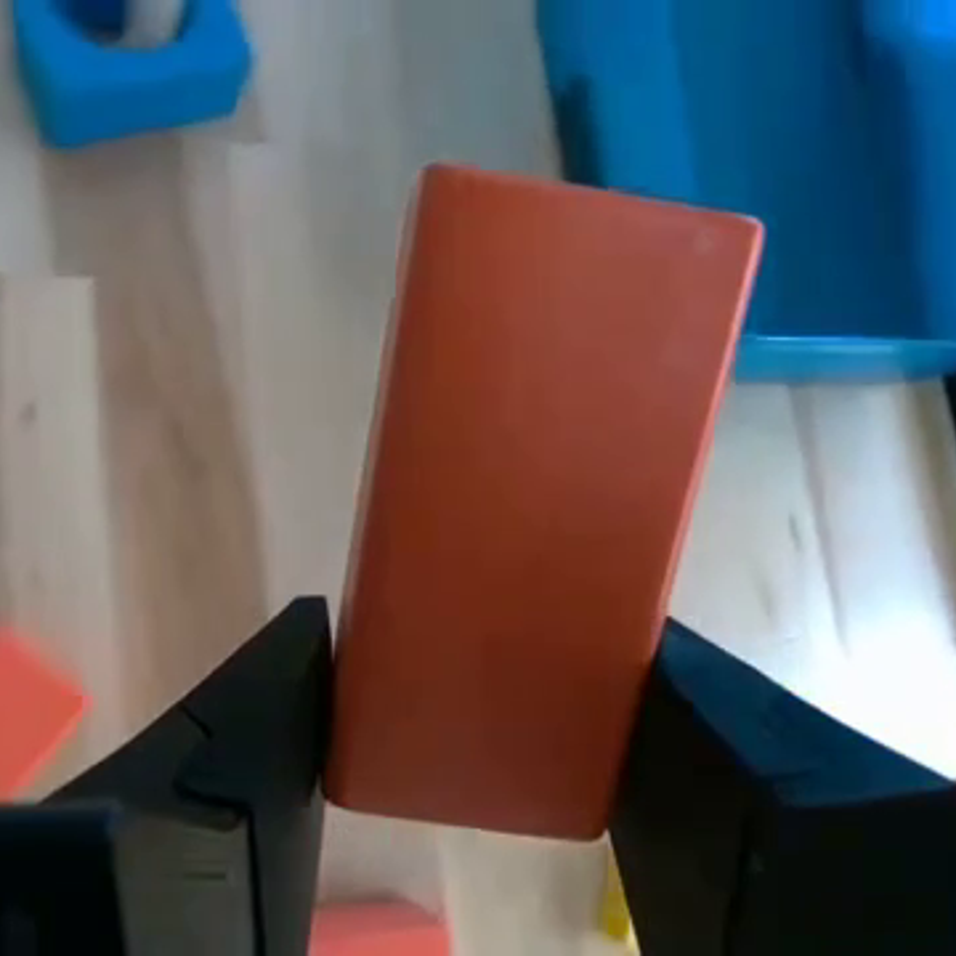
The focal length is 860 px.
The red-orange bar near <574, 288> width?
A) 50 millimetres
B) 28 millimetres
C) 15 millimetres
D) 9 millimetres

B)

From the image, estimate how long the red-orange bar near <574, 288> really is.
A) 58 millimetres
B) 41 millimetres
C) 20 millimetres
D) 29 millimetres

A)

